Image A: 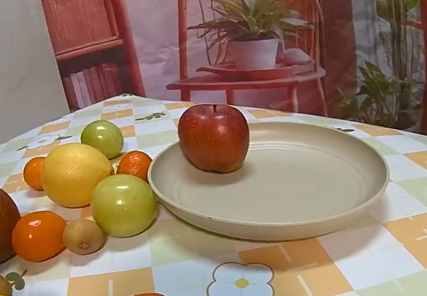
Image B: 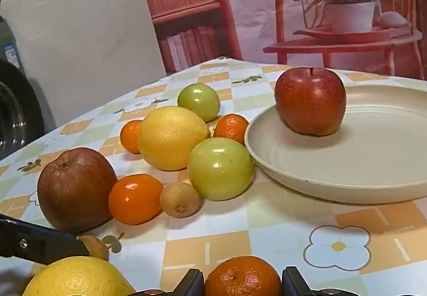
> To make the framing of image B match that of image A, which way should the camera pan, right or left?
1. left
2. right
2
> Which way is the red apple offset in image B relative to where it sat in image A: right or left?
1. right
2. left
1
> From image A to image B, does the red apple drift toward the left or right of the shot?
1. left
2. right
2
